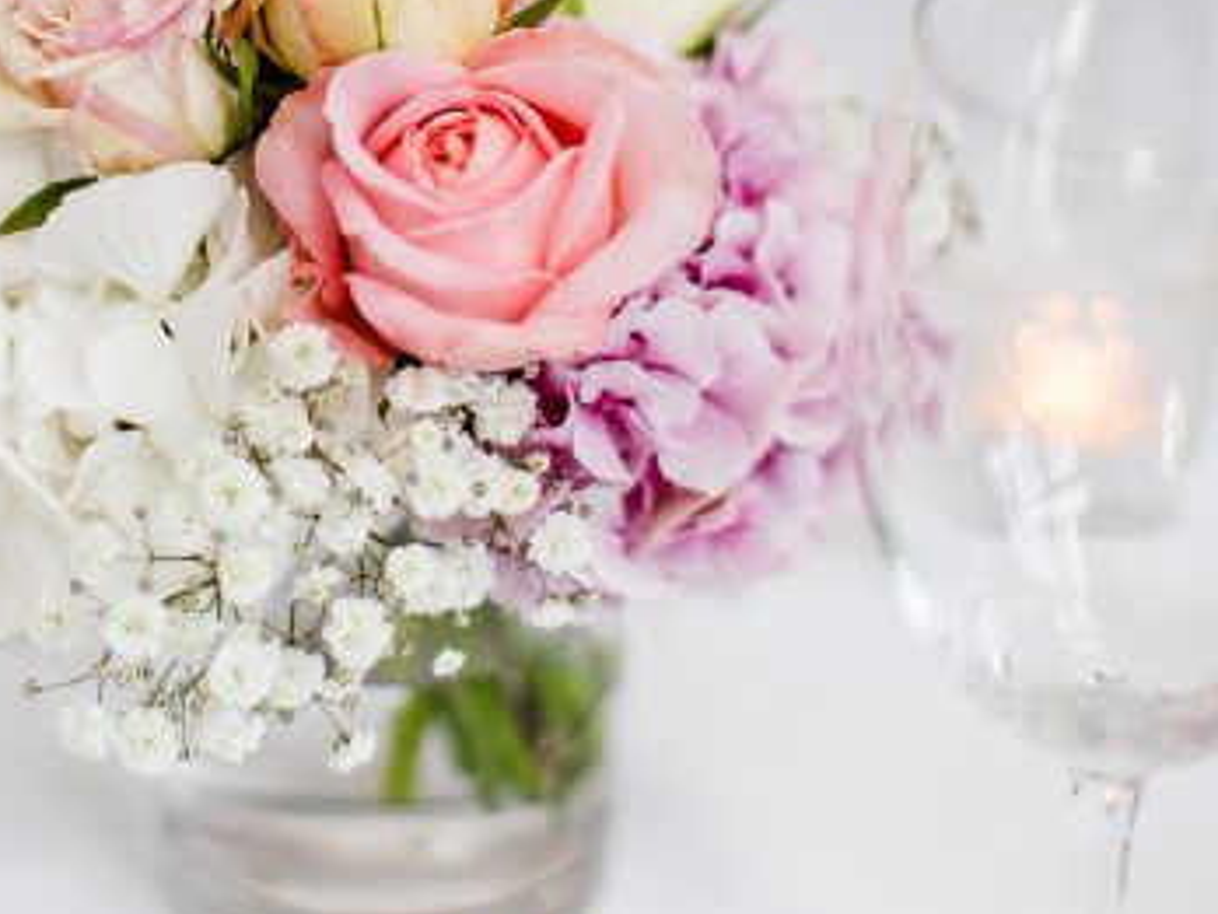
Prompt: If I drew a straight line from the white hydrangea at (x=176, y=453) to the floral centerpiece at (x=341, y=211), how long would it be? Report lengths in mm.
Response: 52 millimeters

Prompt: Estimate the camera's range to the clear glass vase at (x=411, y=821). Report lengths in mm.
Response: 776 millimeters

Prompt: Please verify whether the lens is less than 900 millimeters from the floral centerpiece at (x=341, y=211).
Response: yes

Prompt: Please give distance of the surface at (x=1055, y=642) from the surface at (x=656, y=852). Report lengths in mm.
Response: 141 millimeters

